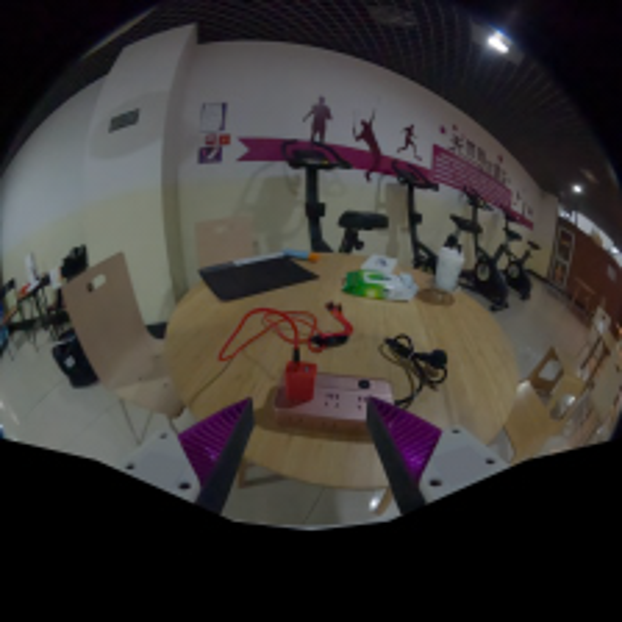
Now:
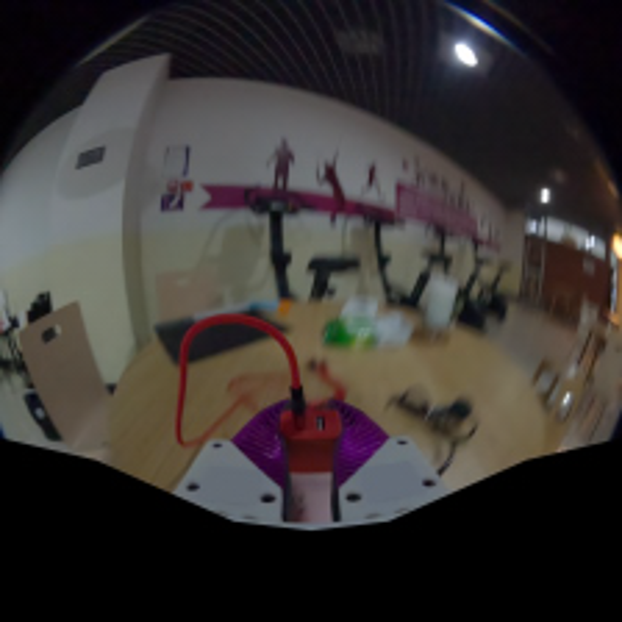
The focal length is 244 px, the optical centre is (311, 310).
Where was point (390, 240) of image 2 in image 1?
[423, 200]
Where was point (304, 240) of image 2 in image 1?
[338, 193]
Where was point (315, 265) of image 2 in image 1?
[344, 221]
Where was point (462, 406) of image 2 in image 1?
[441, 356]
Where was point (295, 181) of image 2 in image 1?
[332, 137]
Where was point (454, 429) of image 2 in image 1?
[429, 372]
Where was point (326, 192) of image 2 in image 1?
[362, 148]
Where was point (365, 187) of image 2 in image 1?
[401, 146]
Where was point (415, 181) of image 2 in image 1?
[452, 147]
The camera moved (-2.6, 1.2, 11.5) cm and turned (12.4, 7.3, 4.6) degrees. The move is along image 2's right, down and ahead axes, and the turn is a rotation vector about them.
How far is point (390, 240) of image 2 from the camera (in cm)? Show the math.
Same point in image 1: (423, 200)
Lens distortion: too large to triangulate
Depth ~ 272.5 cm
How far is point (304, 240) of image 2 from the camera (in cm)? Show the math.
Same point in image 1: (338, 193)
Lens distortion: too large to triangulate
Depth ~ 221.6 cm
